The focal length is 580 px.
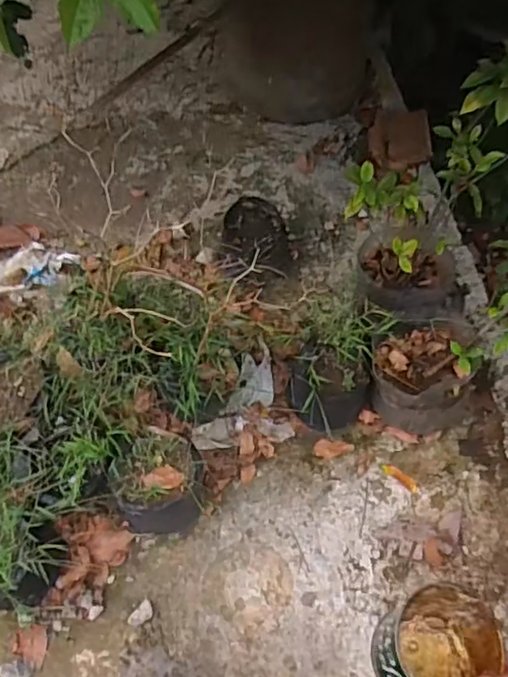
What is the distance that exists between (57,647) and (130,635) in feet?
0.49

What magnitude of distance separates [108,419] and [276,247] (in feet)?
2.31

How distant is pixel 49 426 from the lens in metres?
1.22

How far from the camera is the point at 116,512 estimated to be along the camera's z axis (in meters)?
1.32

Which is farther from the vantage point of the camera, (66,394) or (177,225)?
(177,225)

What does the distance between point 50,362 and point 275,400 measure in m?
0.56

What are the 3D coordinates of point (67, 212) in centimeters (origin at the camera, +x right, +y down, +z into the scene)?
(-62.7, -42.4, 196.0)

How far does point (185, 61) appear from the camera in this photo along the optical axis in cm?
243.6

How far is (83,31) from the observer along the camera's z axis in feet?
3.36

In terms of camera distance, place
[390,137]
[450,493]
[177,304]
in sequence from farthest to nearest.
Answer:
[390,137]
[177,304]
[450,493]

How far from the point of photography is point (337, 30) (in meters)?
2.01

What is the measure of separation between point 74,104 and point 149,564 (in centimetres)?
182.7

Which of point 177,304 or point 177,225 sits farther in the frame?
point 177,225

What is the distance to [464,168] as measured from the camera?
1246mm

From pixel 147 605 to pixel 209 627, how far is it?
0.14 metres

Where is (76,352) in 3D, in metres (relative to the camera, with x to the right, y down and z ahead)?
(-0.390, 0.031, 1.282)

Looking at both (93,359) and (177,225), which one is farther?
(177,225)

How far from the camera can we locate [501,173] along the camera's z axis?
2273mm

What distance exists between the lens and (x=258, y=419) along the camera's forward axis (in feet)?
4.81

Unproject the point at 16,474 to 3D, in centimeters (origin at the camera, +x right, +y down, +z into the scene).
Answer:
(-47.5, 27.2, 116.8)

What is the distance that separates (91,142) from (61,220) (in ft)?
1.37

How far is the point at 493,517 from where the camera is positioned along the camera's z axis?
132.5 cm

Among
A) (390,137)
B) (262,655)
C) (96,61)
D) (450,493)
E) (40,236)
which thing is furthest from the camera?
(96,61)
